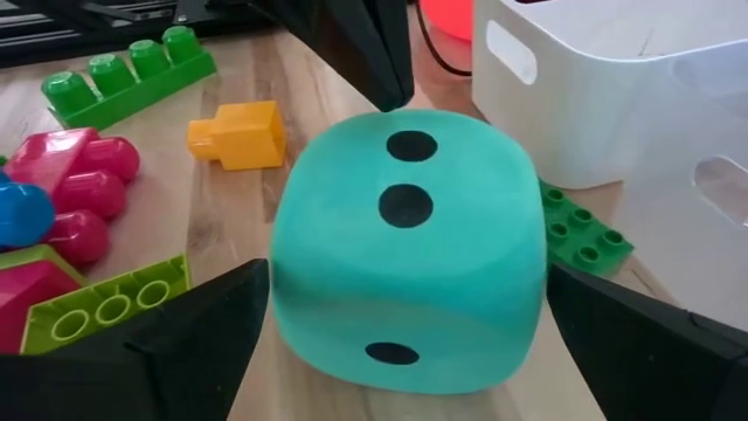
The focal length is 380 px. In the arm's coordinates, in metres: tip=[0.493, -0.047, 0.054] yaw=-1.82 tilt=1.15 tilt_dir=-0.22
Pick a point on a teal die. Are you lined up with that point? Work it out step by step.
Teal die: at (409, 250)
Where the gripper would land if it went straight down: (411, 276)
Gap right in the picture ≈ -0.001 m
Gap up in the picture ≈ 0.000 m
Picture right, in the arm's axes = (cos(yaw), sin(yaw)) = (cos(-1.82), sin(-1.82)) = (-0.247, -0.969)
Picture up, in the arm's axes = (-sin(yaw), cos(yaw)) = (0.969, -0.247)
Move = gap right · picture right + gap up · picture up = -0.001 · (-0.247, -0.969) + 0.000 · (0.969, -0.247) = (0.000, 0.001) m
New position = tip + move = (0.493, -0.047) + (0.000, 0.001) = (0.493, -0.046) m
Distance to move = √(0.000² + 0.001²) = 0.001 m
Lined up (within 0.02 m)? 0.001 < 0.02, so yes
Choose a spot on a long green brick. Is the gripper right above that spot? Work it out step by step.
Long green brick: at (588, 246)
Where the gripper would land if it went straight down: (411, 276)
Gap right in the picture ≈ 0.079 m
Gap up in the picture ≈ 0.042 m
Picture right, in the arm's axes = (cos(yaw), sin(yaw)) = (cos(-1.82), sin(-1.82)) = (-0.247, -0.969)
Picture up, in the arm's axes = (-sin(yaw), cos(yaw)) = (0.969, -0.247)
Move = gap right · picture right + gap up · picture up = 0.079 · (-0.247, -0.969) + 0.042 · (0.969, -0.247) = (0.021, -0.087) m
New position = tip + move = (0.493, -0.047) + (0.021, -0.087) = (0.514, -0.134) m
Distance to move = √(0.021² + (-0.087)²) = 0.089 m
Lined up (within 0.02 m)? 0.089 ≥ 0.02, so no
